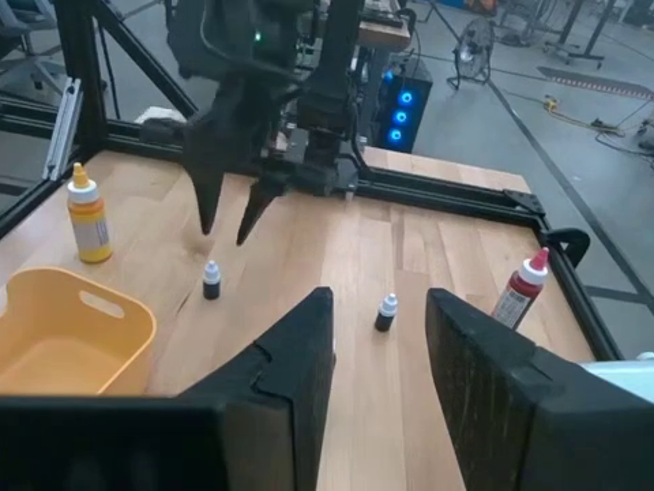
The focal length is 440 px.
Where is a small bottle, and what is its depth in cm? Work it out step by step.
Pixel: (85, 202)
Edges: (76, 163), (98, 261)
Apparent size = sqrt((98 - 76)**2 + (261 - 163)**2) = 100 px
True size ~ 11.3 cm
Depth = focal length * true size / apparent size = 440 * 11.3 / 100 = 49.7 cm
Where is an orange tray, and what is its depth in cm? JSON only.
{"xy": [64, 347], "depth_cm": 40.8}
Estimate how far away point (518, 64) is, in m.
5.141
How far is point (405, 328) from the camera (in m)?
0.510
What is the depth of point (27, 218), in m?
0.544
